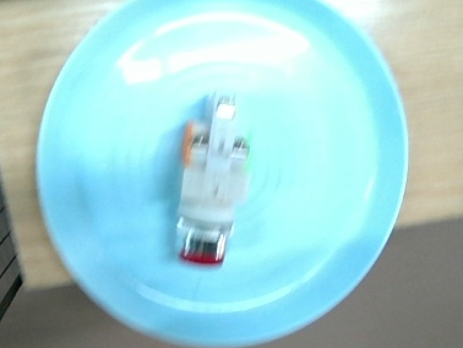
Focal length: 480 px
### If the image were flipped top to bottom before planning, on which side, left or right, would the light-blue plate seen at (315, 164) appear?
right

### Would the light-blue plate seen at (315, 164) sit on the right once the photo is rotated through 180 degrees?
no

